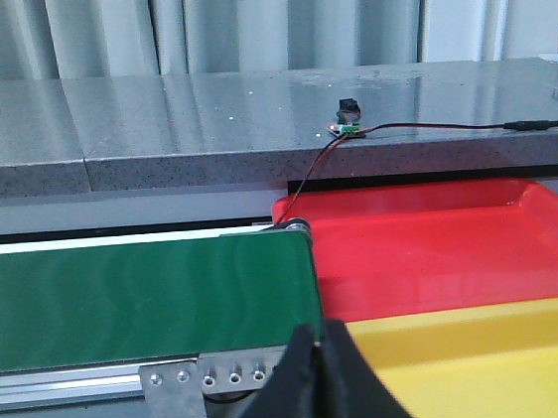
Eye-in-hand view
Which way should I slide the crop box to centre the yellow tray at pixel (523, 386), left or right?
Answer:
right
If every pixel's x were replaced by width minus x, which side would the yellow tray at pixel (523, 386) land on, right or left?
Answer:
left
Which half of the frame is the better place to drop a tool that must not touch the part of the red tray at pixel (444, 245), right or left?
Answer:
left
